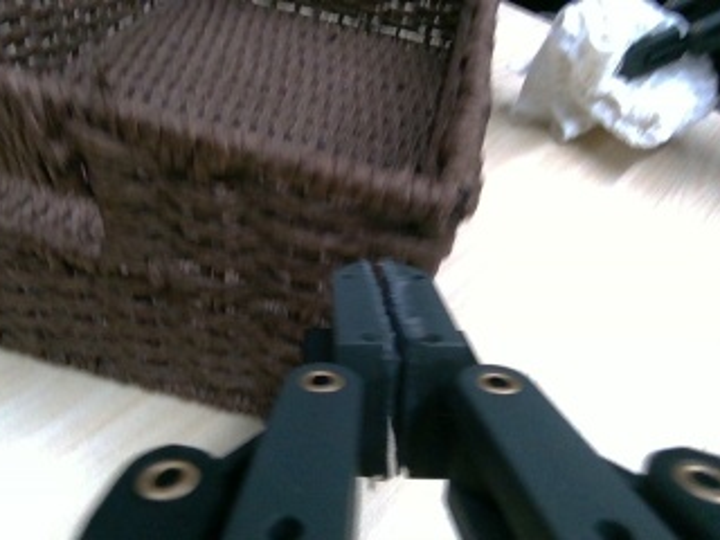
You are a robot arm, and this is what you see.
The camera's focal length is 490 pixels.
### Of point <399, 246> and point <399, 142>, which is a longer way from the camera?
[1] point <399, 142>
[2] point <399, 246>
1

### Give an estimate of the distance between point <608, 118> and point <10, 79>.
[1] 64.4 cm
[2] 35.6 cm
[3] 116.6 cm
2

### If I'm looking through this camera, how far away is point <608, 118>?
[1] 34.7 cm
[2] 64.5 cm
1

